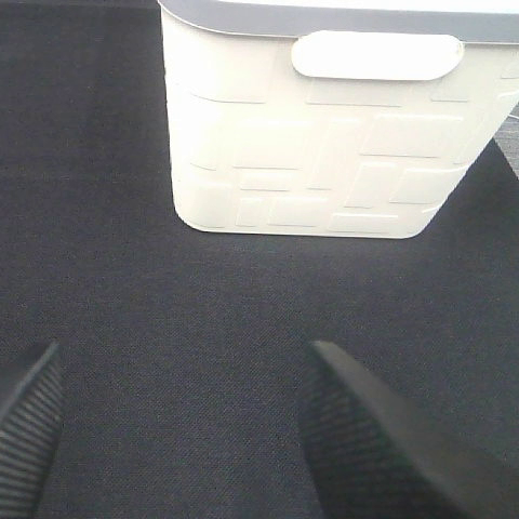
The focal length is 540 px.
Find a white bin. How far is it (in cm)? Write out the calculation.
Location: (323, 118)
Endpoints: (168, 119), (505, 119)
Size in the image = 505 - 168 = 337 px
Actual size ~ 21.0 cm
Depth = focal length * actual size / size in the image = 540 * 21.0 / 337 = 33.6 cm
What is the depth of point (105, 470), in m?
0.327
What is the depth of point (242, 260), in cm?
43.1
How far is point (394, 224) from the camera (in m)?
0.424
